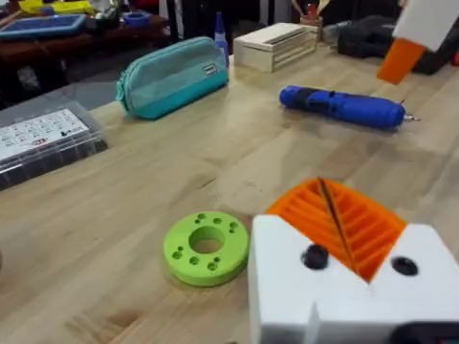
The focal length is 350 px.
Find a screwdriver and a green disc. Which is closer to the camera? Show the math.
Screwdriver: pixel (369, 111), depth ≈ 55.2 cm
Green disc: pixel (204, 268), depth ≈ 33.4 cm
Comparison: 33.4 < 55.2
Closer: green disc
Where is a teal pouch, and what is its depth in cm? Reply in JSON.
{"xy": [178, 73], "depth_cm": 63.5}
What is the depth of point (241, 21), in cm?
255.9
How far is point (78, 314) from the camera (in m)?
0.319
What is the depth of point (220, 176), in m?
0.480
